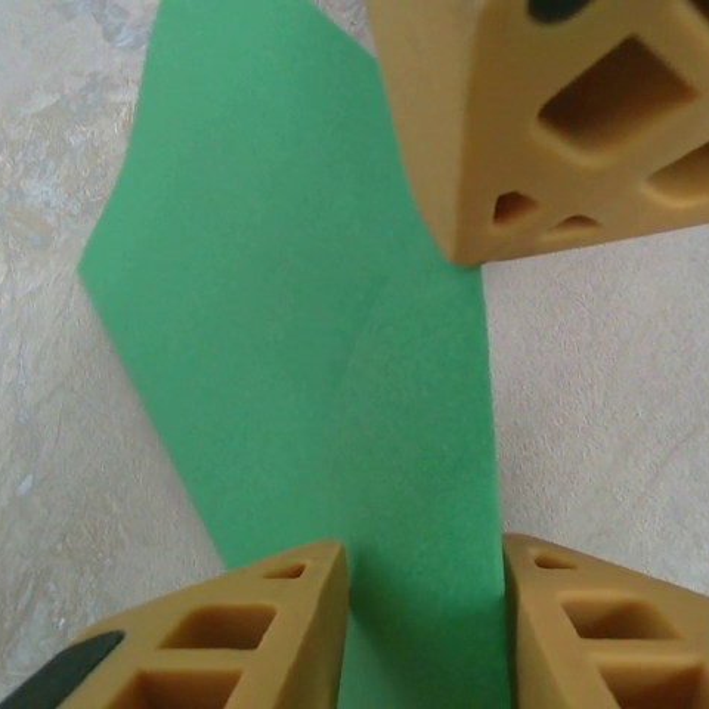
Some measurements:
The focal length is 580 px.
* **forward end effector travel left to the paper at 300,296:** 0.03 m
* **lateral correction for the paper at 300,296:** Left
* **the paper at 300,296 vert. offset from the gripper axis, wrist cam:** 0.03 m up
